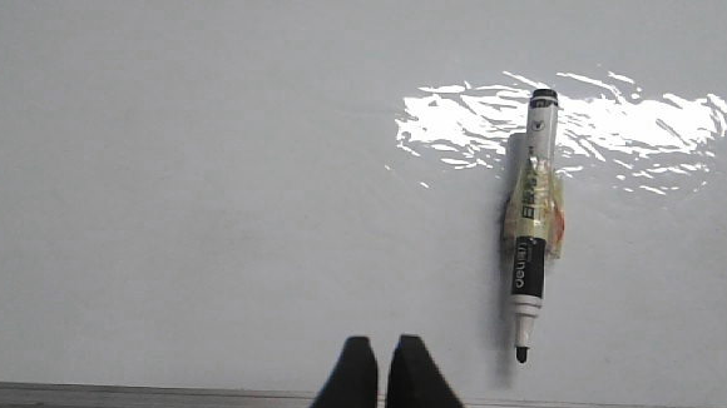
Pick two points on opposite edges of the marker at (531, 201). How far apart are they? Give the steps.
Physical size ≈ 13.6 cm
Endpoints: (519, 360), (540, 88)
Size in pixels = sqrt((540 - 519)^2 + (360 - 88)^2) = 273 px
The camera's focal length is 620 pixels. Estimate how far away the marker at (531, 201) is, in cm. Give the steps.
Depth = focal length * physical size / size in pixels = 620 * 13.6 / 273 = 30.9 cm
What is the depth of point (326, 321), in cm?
29.7
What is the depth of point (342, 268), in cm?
30.6
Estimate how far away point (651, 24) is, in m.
0.367
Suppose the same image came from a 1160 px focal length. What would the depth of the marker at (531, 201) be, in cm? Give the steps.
Depth = focal length * physical size / size in pixels = 1160 * 13.6 / 273 = 57.8 cm
